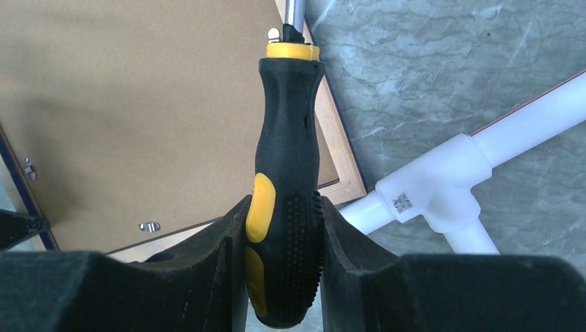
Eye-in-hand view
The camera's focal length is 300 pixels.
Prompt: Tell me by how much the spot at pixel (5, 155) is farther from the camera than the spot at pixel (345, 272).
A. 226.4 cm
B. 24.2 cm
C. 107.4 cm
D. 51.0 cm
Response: B. 24.2 cm

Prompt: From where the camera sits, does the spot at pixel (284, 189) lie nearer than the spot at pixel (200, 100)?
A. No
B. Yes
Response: B. Yes

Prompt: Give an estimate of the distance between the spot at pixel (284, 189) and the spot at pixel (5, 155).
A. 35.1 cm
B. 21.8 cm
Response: A. 35.1 cm

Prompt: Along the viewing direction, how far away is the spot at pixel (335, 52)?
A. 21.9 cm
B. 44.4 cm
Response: A. 21.9 cm

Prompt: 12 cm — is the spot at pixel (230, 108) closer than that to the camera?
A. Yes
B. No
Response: B. No

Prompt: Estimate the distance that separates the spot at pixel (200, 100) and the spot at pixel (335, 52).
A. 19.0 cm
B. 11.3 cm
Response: B. 11.3 cm

